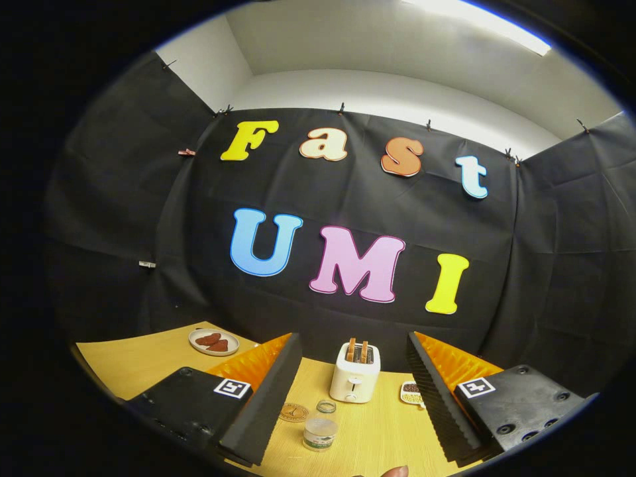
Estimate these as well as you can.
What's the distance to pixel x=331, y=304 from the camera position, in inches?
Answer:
32.5 in
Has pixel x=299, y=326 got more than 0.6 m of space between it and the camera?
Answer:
yep
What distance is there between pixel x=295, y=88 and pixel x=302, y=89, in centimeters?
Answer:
5.7 cm
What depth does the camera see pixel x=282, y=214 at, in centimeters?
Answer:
93.6 cm
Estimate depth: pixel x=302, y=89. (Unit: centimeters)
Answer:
117.7 cm
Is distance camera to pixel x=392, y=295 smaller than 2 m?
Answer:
yep
